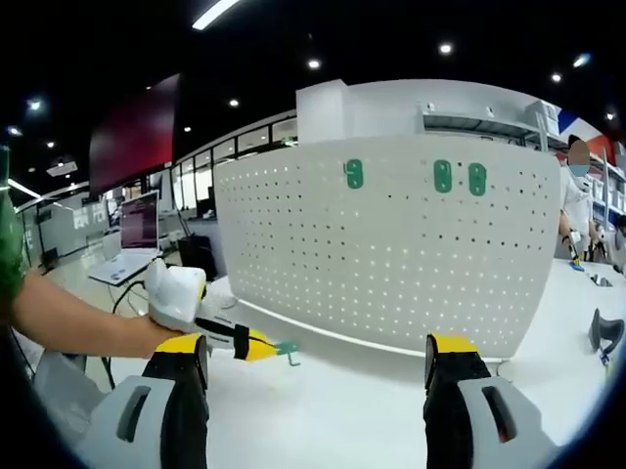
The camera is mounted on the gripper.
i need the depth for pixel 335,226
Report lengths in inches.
Looks like 13.2in.
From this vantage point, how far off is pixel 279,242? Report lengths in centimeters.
Approximately 40.7cm.
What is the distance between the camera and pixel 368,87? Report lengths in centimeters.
Maybe 220.4cm.
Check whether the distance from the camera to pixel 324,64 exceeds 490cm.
No
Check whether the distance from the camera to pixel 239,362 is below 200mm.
No
